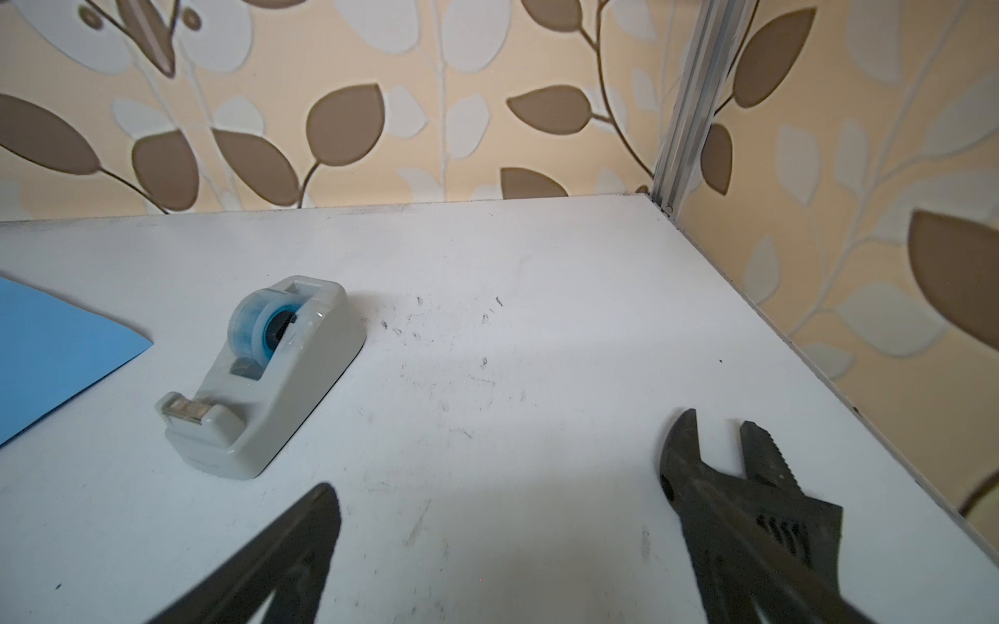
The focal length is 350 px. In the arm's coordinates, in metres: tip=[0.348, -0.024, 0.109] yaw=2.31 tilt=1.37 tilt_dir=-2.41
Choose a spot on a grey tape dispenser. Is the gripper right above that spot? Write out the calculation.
Grey tape dispenser: pixel (270, 373)
Going straight down, the gripper lands at: (500, 610)
Error right in the image ≈ -0.135 m
Error up in the image ≈ 0.094 m
Image right, in the arm's axes = (cos(yaw), sin(yaw)) = (cos(2.31), sin(2.31)) = (-0.674, 0.739)
Image up, in the arm's axes = (-sin(yaw), cos(yaw)) = (-0.739, -0.674)
Move = error right × image right + error up × image up = -0.135 × (-0.674, 0.739) + 0.094 × (-0.739, -0.674) = (0.022, -0.163) m
Target = tip + move = (0.348, -0.024) + (0.022, -0.163) = (0.370, -0.187) m
Distance to move = √(0.022² + (-0.163)²) = 0.164 m
Lined up (within 0.02 m)? 0.164 ≥ 0.02, so no
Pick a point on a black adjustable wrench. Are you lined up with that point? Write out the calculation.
Black adjustable wrench: pixel (769, 475)
Going straight down, the gripper lands at: (500, 610)
Error right in the image ≈ 0.144 m
Error up in the image ≈ 0.050 m
Image right, in the arm's axes = (cos(yaw), sin(yaw)) = (cos(2.31), sin(2.31)) = (-0.674, 0.739)
Image up, in the arm's axes = (-sin(yaw), cos(yaw)) = (-0.739, -0.674)
Move = error right × image right + error up × image up = 0.144 × (-0.674, 0.739) + 0.050 × (-0.739, -0.674) = (-0.134, 0.073) m
Target = tip + move = (0.348, -0.024) + (-0.134, 0.073) = (0.214, 0.049) m
Distance to move = √((-0.134)² + 0.073²) = 0.153 m
Lined up (within 0.02 m)? 0.153 ≥ 0.02, so no
